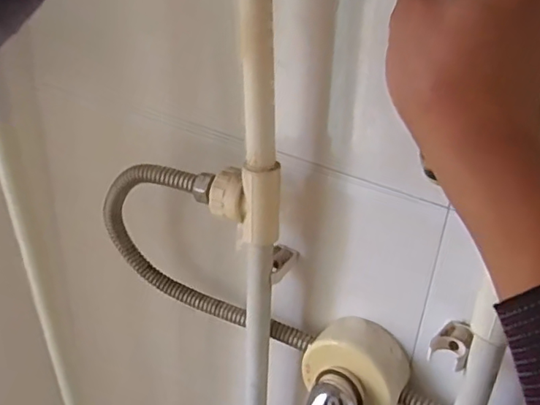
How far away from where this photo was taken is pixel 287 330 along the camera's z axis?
0.478m

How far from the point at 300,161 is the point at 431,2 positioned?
18.9 centimetres

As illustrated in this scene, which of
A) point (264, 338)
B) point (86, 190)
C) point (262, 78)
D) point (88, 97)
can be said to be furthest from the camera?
point (86, 190)

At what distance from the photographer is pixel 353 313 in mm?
448

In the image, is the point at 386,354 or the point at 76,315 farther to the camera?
the point at 76,315

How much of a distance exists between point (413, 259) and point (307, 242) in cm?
9.2

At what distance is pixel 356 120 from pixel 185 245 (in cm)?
23.5

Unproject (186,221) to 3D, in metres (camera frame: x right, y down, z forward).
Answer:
(-0.080, 0.018, 0.528)

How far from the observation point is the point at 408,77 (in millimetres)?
257

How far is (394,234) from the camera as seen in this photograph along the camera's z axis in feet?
1.303

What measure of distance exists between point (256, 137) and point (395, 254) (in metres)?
0.133

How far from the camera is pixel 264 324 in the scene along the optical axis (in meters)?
0.456

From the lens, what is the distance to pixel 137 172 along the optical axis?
0.459 meters

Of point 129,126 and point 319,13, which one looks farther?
point 129,126

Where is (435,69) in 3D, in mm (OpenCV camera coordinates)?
(74, -60, 245)

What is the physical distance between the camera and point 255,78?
1.191ft

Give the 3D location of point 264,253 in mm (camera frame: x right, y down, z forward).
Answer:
(-4, 39, 420)

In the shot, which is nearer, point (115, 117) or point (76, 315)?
point (115, 117)

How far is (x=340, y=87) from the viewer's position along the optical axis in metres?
0.387

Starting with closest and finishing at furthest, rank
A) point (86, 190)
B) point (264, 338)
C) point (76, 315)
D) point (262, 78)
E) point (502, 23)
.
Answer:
point (502, 23), point (262, 78), point (264, 338), point (86, 190), point (76, 315)

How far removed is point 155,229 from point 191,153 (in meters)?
0.103

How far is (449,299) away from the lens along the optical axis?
1.280ft

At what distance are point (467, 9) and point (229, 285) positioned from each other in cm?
36.7
